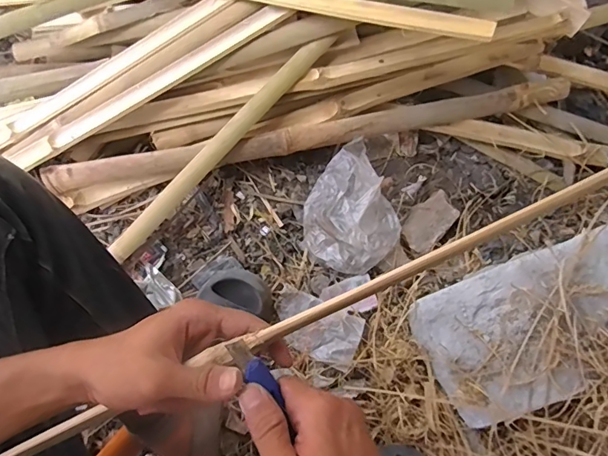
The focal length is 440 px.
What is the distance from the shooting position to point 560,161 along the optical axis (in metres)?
0.801

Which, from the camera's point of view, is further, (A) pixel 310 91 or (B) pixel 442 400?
(A) pixel 310 91

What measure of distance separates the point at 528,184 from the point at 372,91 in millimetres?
326

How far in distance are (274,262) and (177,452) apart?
0.322 metres

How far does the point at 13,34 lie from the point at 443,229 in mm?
849

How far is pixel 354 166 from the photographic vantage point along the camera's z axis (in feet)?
2.391

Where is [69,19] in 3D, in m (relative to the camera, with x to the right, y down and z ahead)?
(-0.417, -0.371, 0.764)

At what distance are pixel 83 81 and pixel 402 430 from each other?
75.5 cm

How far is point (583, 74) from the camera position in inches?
31.30

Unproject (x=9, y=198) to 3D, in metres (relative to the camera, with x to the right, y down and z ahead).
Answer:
(-0.273, -0.028, 0.396)

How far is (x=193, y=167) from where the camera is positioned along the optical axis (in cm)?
71.4

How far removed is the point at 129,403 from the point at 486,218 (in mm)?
693

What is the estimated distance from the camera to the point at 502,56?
2.547 feet

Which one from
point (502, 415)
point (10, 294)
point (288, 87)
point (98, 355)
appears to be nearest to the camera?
point (98, 355)

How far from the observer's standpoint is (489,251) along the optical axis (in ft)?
2.537

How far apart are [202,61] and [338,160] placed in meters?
0.279

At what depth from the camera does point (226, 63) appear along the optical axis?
730 millimetres

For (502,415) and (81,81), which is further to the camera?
(81,81)

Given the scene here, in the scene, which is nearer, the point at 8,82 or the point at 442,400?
the point at 442,400

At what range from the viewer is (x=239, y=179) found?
78.8 cm

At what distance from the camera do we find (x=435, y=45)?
28.72 inches

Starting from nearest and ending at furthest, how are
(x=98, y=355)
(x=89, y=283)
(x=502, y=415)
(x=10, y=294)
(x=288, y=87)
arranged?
(x=98, y=355)
(x=10, y=294)
(x=89, y=283)
(x=502, y=415)
(x=288, y=87)

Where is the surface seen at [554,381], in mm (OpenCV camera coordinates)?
(344, 212, 621)
